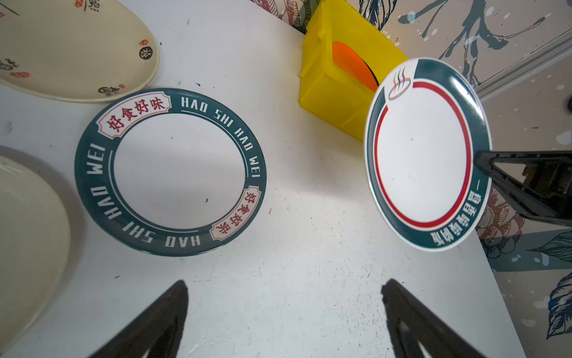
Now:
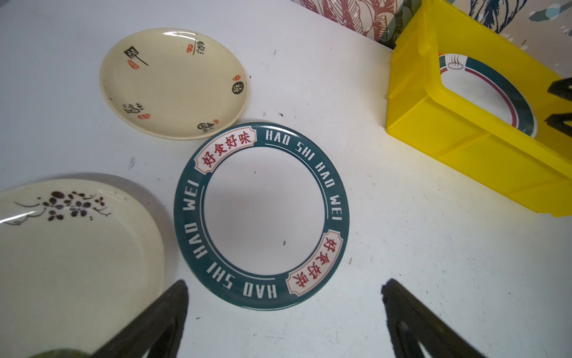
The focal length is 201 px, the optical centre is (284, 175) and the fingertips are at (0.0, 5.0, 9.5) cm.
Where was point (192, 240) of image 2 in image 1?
[102, 203]
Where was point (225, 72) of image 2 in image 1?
[129, 35]
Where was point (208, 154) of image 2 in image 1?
[115, 118]
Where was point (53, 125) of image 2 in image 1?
out of view
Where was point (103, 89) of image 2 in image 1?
out of view
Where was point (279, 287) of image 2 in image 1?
[203, 236]
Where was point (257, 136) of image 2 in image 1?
[172, 102]
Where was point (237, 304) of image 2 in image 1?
[159, 254]
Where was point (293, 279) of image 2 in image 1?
[217, 229]
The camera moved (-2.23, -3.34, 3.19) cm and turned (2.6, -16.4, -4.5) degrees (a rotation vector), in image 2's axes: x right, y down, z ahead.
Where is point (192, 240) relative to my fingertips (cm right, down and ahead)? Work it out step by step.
Match in image 1: (102, 203)
Lens distortion: small
Without the rotation = (102, 203) rotated by (-2.6, 16.4, 4.5) degrees = (185, 197)
Shift in y = 197 - 240 = -43 px
Pixels from centre = 197 - 175 = 22 px
Depth = (focal length * move down - pixels from centre * move ahead) / shift = (201 * (-3.34) - 22 * 3.19) / (-43) = (-671.34 - 70.18) / (-43) = -741.52 / (-43) = 17.2 cm
Right of the camera: about -7.9 cm
Down from the camera: about 5.2 cm
Offset = (right, down, depth) - fingertips = (-7.9, 5.2, 17.2) - (0.0, 5.0, 9.5) = (-7.9, 0.2, 7.7) cm
Between the fingers? no
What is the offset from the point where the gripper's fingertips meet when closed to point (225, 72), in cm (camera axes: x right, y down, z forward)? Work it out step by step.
Match in image 1: (129, 35)
Lens distortion: small, but non-square pixels can throw off triangulation
Estimated depth: about 26.5 cm
Right of the camera: about -7.7 cm
Down from the camera: about -12.7 cm
Offset = (right, down, depth) - fingertips = (-7.7, -12.7, 26.5) - (0.0, 5.0, 9.5) = (-7.7, -17.7, 17.0) cm
Between the fingers? no
